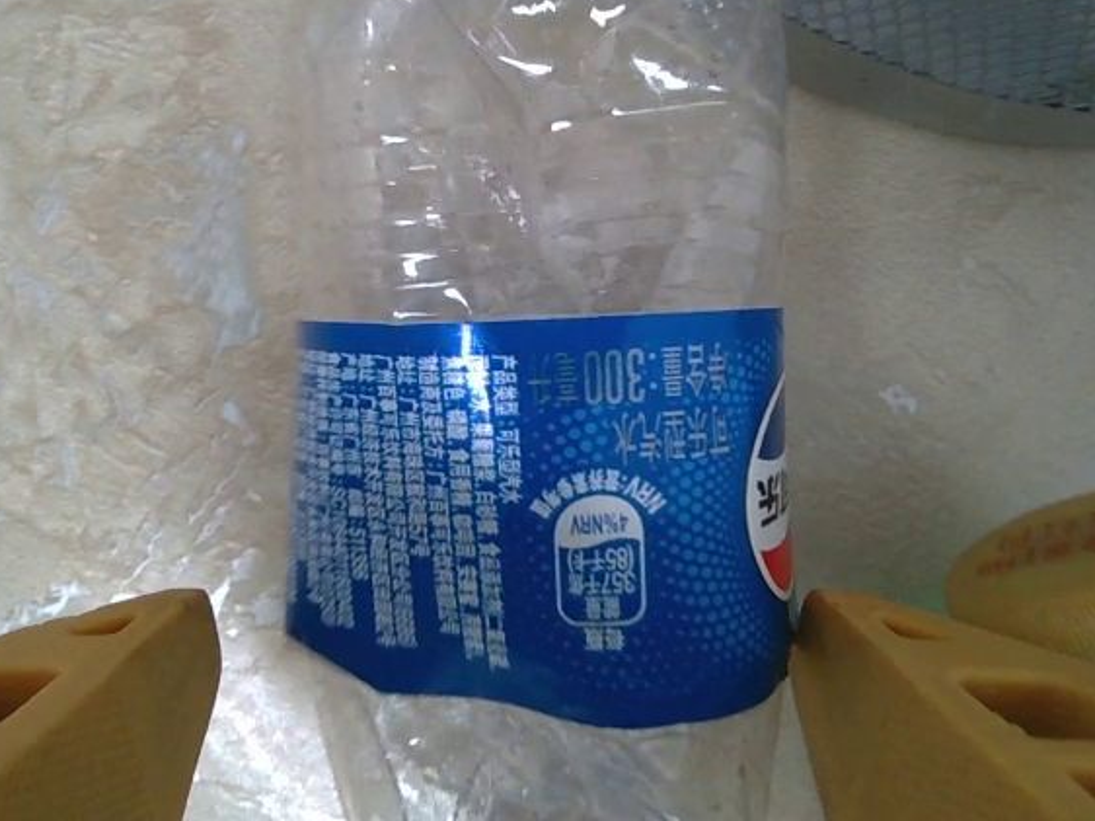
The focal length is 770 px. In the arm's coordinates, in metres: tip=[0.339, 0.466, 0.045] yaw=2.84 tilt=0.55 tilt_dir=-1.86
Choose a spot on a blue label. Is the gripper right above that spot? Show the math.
Blue label: pixel (540, 519)
Spot straight below the gripper: (505, 625)
Gap right in the picture ≈ 0.003 m
Gap up in the picture ≈ 0.016 m
Picture right, in the arm's axes = (cos(yaw), sin(yaw)) = (cos(2.84), sin(2.84)) = (-0.955, 0.297)
Picture up, in the arm's axes = (-sin(yaw), cos(yaw)) = (-0.297, -0.955)
Move = gap right * picture right + gap up * picture up = 0.003 * (-0.955, 0.297) + 0.016 * (-0.297, -0.955) = (-0.008, -0.014) m
Target = tip + move = (0.339, 0.466) + (-0.008, -0.014) = (0.331, 0.452) m
Distance to move = sqrt((-0.008)^2 + (-0.014)^2) = 0.016 m
Lined up (within 0.02 m)? 0.016 < 0.02, so yes
